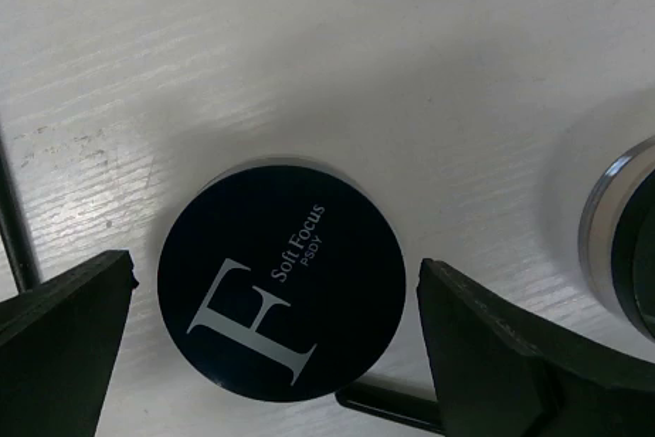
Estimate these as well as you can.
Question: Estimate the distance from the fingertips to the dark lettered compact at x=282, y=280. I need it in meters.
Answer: 0.010 meters

